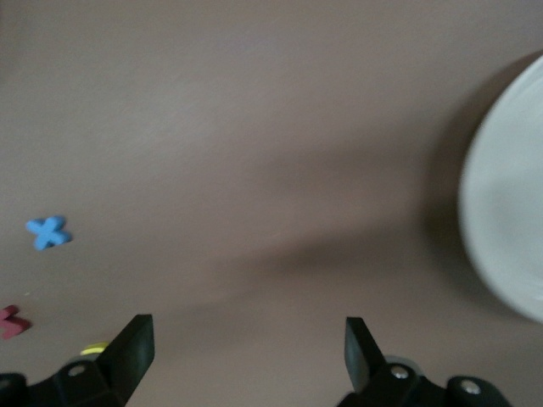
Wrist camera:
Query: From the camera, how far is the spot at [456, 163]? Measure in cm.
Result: around 22.7 centimetres
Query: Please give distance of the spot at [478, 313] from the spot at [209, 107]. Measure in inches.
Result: around 10.0 inches
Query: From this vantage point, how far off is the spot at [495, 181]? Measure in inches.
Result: around 8.7 inches
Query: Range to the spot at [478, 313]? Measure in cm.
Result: around 25.1 centimetres
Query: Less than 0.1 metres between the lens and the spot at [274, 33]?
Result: no
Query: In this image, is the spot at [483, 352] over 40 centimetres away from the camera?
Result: no
